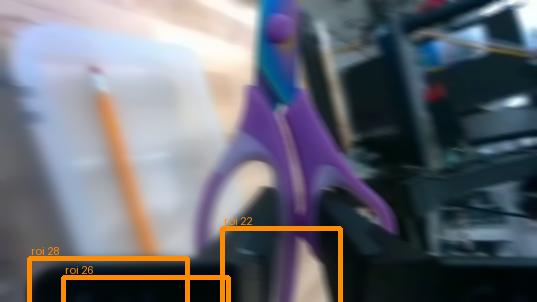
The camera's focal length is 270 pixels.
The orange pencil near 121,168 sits 20.3 cm from the camera.
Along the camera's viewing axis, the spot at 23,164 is 15.8 cm out.
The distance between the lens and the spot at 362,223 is 7.5 cm.
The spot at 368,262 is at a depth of 6.1 cm.
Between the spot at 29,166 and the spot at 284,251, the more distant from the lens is the spot at 29,166.
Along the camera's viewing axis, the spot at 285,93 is 9.8 cm out.
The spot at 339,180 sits 10.0 cm from the camera.
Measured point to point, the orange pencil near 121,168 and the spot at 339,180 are 17.2 cm apart.
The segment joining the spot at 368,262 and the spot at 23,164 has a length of 19.4 cm.
